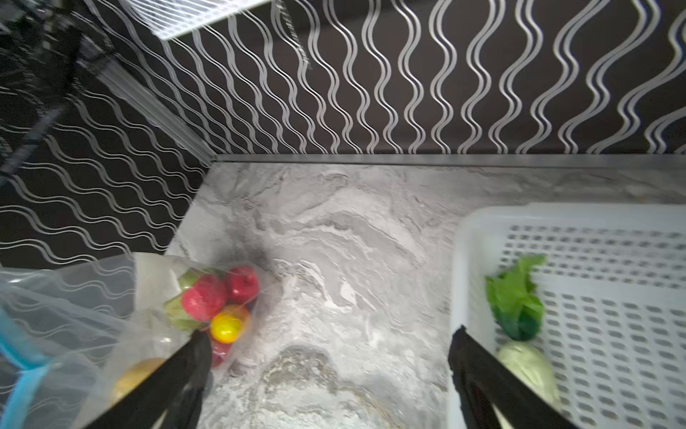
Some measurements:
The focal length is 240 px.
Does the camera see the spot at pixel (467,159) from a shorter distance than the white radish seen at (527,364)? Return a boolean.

false

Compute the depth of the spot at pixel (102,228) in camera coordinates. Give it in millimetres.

approximately 515 millimetres

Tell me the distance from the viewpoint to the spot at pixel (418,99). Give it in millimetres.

approximately 362 millimetres

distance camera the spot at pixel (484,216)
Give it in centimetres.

approximately 23.7 centimetres

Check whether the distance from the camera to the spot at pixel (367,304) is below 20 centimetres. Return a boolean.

false

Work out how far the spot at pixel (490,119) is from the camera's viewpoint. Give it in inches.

approximately 13.8 inches

